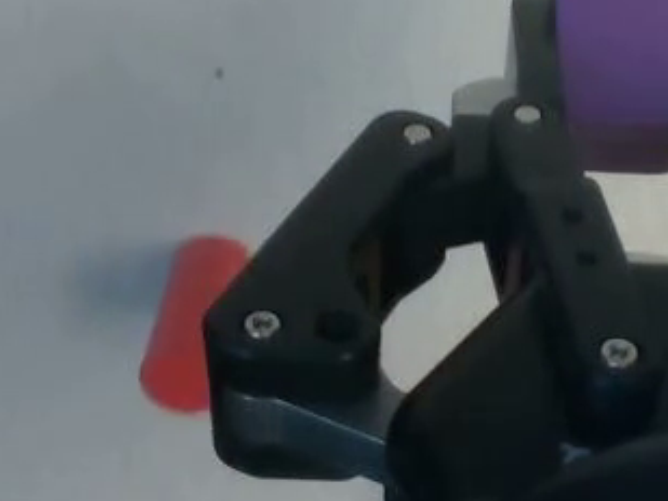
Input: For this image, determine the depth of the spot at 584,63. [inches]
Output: ~7.9 in.
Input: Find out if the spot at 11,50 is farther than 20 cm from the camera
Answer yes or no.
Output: Yes.
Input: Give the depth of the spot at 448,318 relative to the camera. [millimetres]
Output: ~474 mm.
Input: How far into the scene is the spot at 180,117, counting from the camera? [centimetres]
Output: ~43.1 cm.
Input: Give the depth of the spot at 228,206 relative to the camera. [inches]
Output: ~17.7 in.
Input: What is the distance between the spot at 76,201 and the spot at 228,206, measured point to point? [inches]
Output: ~2.0 in.
